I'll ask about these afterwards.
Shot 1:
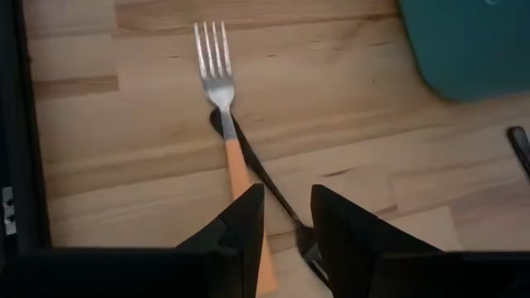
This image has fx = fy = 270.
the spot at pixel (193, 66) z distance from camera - 211 mm
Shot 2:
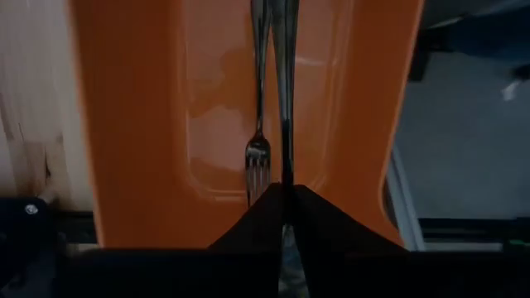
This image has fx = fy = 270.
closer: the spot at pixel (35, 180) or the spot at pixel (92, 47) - the spot at pixel (92, 47)
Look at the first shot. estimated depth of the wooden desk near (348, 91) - 236 mm
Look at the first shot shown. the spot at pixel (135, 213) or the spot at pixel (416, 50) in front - the spot at pixel (135, 213)
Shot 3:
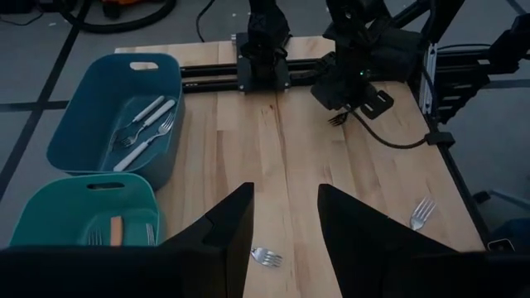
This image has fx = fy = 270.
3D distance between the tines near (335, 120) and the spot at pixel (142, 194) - 425 mm
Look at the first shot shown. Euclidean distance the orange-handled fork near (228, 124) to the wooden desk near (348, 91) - 110 mm
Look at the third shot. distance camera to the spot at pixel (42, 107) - 1717 mm
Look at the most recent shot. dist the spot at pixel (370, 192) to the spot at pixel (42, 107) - 2073 mm
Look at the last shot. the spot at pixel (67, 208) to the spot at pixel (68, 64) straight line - 1983 mm
